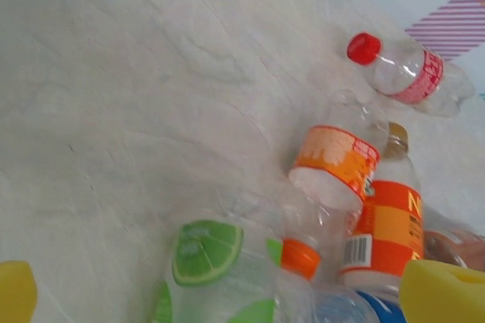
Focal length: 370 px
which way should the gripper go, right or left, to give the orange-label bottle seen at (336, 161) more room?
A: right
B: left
B
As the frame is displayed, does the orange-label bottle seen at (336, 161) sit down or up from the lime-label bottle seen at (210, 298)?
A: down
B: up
B
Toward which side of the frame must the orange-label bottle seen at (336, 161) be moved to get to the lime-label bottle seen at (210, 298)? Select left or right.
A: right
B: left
B
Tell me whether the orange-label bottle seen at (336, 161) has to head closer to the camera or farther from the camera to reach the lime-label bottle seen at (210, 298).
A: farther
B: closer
B
